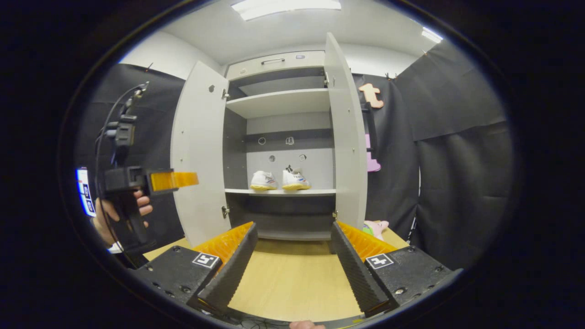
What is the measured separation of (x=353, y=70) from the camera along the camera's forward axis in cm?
103.1

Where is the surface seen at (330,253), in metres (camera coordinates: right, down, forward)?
(0.159, 0.422, 0.525)

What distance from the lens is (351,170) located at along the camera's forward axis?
1.034 feet

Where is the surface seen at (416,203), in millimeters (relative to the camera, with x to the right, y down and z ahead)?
(1019, 332, 870)

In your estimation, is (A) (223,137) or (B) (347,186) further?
(A) (223,137)

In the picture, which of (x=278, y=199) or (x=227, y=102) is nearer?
(x=227, y=102)

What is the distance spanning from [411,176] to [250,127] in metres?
1.259

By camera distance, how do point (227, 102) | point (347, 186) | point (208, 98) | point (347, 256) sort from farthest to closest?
point (227, 102)
point (208, 98)
point (347, 186)
point (347, 256)

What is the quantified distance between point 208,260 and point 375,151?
13.23 inches

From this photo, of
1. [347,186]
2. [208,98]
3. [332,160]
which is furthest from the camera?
[332,160]

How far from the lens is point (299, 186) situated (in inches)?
21.22

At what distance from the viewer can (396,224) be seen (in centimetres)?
90.9

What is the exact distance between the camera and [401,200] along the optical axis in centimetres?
90.3

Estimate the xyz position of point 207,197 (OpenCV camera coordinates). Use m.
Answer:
(-0.321, 0.125, 0.470)

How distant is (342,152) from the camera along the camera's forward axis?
0.409 metres

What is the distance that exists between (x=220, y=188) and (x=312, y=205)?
0.483 m

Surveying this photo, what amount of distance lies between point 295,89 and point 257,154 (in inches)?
19.76

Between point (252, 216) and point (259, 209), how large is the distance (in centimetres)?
9.7

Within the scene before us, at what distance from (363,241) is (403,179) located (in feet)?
3.708

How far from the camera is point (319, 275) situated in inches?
14.95

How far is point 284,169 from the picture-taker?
838 mm

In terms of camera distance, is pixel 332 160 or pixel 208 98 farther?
pixel 332 160

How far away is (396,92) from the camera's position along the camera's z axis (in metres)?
0.921
